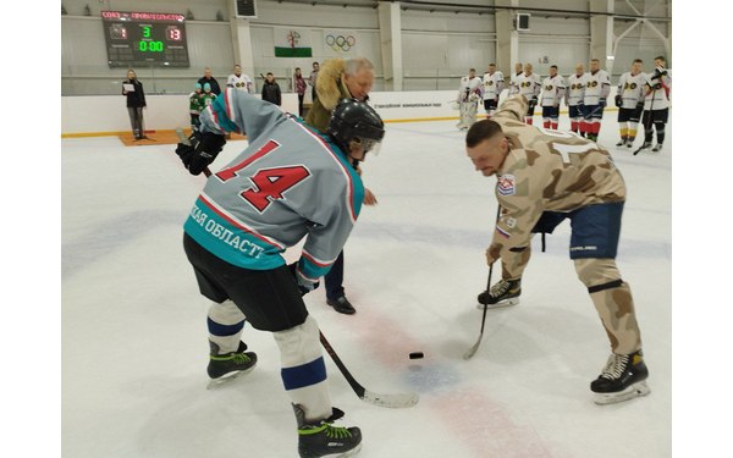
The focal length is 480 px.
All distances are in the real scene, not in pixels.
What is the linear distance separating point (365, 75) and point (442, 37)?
16970 mm

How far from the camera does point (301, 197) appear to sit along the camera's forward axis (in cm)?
153

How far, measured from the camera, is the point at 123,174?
6.29m

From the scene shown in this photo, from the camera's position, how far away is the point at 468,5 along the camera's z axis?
17.7 metres

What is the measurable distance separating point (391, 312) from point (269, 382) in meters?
0.88

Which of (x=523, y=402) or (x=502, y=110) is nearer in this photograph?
(x=523, y=402)

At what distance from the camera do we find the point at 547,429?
176 cm

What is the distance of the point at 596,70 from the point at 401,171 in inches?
203

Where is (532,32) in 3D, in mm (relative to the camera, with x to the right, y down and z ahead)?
(6548, -7780, 19031)

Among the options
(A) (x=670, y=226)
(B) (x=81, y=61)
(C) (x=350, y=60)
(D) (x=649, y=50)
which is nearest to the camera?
(C) (x=350, y=60)

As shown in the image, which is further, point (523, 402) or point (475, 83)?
point (475, 83)

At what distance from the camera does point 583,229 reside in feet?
6.51

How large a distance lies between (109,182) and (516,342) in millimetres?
5239

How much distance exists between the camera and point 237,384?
210 centimetres

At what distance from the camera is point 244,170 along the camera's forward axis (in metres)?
1.60

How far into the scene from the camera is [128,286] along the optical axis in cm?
307

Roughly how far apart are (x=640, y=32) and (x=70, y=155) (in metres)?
21.9

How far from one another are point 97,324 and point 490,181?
434 cm

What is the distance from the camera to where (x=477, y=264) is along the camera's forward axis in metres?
3.35

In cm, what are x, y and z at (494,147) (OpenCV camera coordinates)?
(50, -32, 189)

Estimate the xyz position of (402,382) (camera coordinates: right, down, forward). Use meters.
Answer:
(0.16, 0.67, 2.09)

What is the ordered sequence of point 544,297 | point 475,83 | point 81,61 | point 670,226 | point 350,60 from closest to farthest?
point 350,60 < point 544,297 < point 670,226 < point 475,83 < point 81,61

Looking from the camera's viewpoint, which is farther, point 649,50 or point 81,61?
point 649,50
